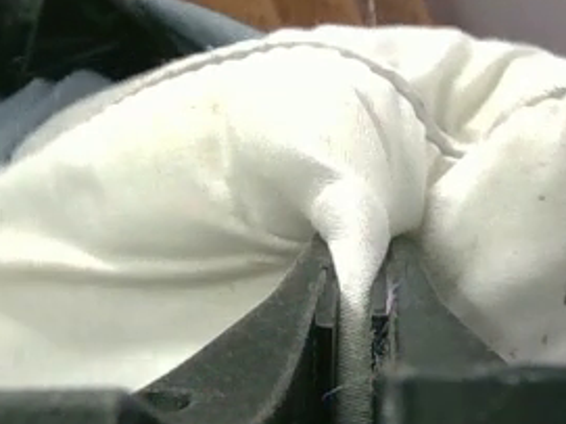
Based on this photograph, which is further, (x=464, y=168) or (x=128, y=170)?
(x=128, y=170)

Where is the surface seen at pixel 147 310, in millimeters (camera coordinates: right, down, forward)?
(-28, 21, 183)

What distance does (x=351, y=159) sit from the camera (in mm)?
139

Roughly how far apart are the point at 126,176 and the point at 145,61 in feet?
0.497

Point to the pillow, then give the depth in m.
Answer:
[199,222], 0.170 m

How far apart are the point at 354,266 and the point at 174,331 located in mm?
66

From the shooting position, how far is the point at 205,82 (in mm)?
173

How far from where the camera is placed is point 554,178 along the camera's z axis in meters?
0.125

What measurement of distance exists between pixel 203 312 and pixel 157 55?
17.5 centimetres

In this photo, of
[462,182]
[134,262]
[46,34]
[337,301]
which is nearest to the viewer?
[337,301]

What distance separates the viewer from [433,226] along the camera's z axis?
137 mm

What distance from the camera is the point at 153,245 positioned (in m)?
0.179

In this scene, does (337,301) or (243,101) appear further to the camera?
(243,101)

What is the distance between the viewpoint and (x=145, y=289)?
184 mm

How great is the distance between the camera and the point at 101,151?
18.9 cm

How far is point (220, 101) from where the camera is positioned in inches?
6.56

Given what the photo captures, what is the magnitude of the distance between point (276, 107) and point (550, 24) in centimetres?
67.2

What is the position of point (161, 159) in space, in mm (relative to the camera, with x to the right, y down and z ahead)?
(-25, -11, 175)
